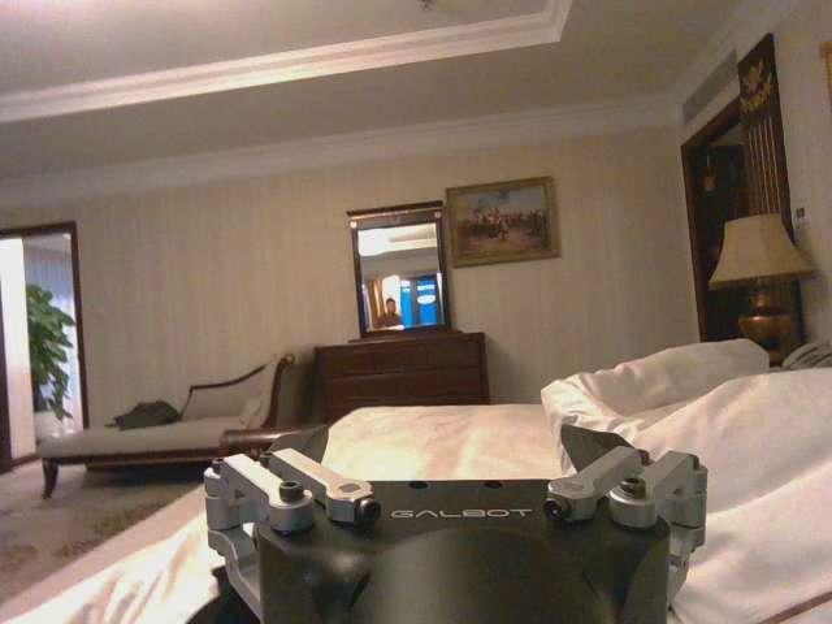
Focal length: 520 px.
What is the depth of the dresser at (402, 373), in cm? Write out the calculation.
Physical size ≈ 107.7 cm
Edge pixels: (317, 384), (485, 364)
Apparent size = √((485 - 317)² + (384 - 364)²) = 169 px
Depth = focal length × physical size / apparent size = 520 × 107.7 / 169 = 331.4 cm
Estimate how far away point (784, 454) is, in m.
0.42
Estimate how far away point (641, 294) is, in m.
3.53
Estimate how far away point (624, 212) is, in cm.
355.8
